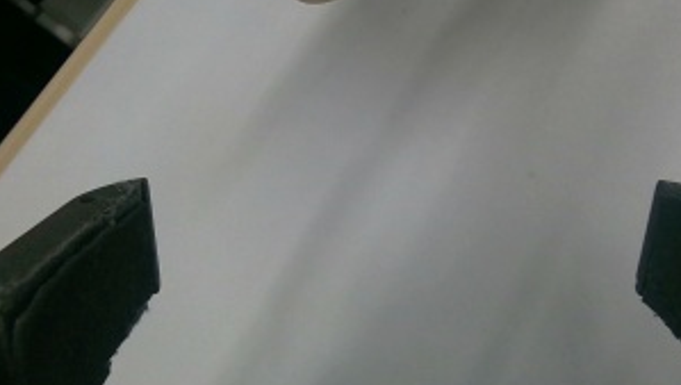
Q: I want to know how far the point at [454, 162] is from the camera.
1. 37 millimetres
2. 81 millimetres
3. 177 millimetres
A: 3.
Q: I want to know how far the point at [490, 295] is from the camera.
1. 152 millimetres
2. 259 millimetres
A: 1.
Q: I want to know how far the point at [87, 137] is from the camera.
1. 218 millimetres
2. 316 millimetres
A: 2.
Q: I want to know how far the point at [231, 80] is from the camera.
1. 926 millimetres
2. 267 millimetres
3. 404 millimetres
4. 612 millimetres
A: 2.
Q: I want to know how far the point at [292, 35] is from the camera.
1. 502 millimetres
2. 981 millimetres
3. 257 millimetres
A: 3.
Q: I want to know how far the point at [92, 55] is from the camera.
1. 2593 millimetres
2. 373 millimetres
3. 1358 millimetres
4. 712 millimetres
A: 2.
